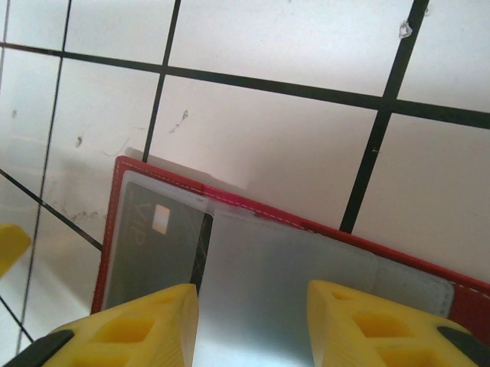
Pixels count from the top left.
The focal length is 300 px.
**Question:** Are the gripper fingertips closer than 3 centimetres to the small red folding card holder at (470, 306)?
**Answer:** no

